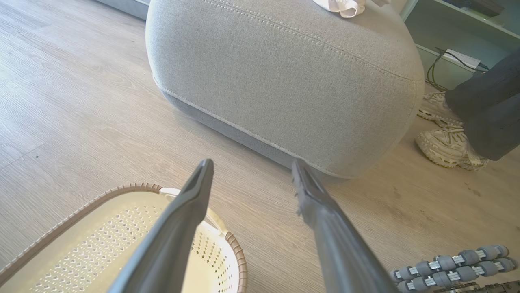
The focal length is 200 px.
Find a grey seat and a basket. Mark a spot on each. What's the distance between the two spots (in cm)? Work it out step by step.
Grey seat: at (284, 81), depth ≈ 34.6 cm
Basket: at (81, 244), depth ≈ 26.0 cm
Gap in the image plane ≈ 37.7 cm
Depth gap = 34.6 − 26.0 = 8.6 cm
Straight-line distance = √(gap in the image plane² + depth gap²) = √(37.7² + 8.6²) = 38.7 cm
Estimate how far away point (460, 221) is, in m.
0.578
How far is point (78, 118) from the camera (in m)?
0.520
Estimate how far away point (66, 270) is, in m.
0.251
